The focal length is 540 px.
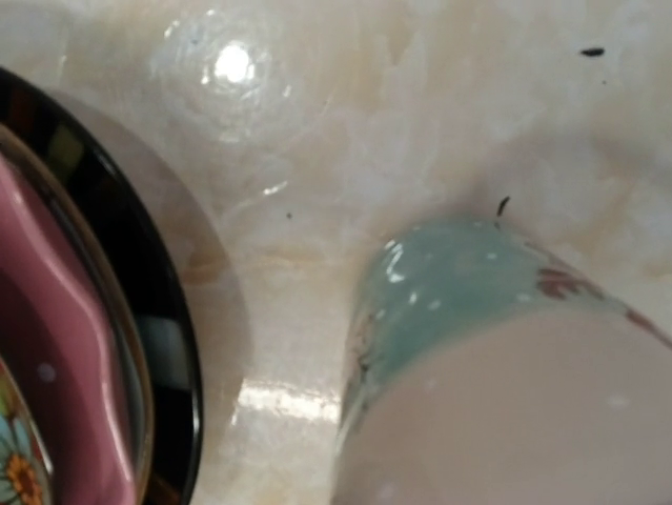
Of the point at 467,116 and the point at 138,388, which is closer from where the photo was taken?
the point at 138,388

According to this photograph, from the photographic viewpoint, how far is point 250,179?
7.37 inches

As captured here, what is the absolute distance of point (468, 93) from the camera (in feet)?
0.594

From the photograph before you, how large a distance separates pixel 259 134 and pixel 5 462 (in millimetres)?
136

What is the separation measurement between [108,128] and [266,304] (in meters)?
0.087

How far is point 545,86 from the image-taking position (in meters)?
0.180

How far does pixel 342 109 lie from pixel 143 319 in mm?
96

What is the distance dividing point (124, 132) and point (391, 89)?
9.7 centimetres

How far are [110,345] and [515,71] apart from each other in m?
0.158

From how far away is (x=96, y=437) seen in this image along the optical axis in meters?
0.132

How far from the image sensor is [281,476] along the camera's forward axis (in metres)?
0.206

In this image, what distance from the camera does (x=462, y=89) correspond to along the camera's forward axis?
0.181 metres

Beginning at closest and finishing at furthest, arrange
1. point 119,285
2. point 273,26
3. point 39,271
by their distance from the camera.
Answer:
point 39,271
point 119,285
point 273,26

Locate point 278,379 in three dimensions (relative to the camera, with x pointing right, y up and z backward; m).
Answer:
(-0.022, -0.048, -0.199)

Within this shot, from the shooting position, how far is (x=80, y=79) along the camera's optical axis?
0.182 meters

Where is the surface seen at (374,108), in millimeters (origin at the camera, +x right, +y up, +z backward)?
(14, 50, -182)

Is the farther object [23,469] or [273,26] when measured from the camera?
[273,26]

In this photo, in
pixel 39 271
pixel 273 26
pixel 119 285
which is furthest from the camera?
pixel 273 26

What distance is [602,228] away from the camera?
0.188 metres

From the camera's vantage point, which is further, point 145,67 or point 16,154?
point 145,67

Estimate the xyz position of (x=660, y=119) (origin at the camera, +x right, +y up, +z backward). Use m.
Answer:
(0.122, 0.050, -0.181)

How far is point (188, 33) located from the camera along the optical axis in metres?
0.179

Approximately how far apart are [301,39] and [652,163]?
0.451 ft
